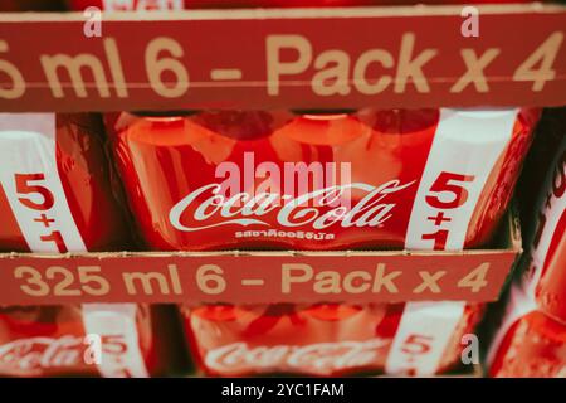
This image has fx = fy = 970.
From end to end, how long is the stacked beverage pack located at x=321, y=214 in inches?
About 7.3 in.

